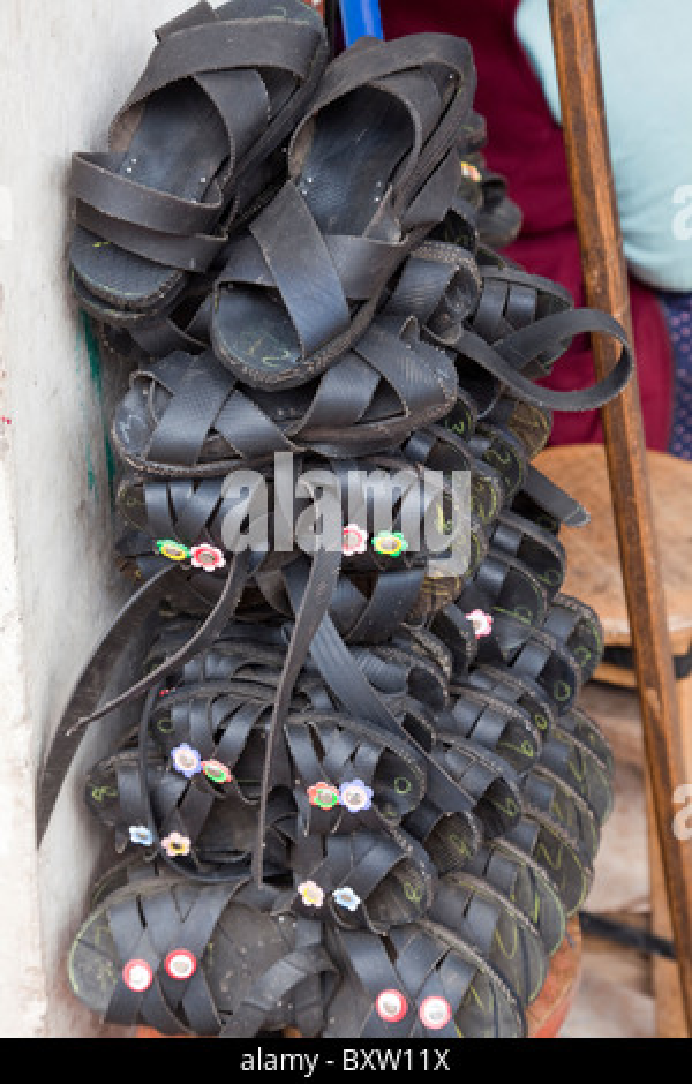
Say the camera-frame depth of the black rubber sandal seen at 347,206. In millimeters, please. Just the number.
1166
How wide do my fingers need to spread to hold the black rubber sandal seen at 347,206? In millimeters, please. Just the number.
85
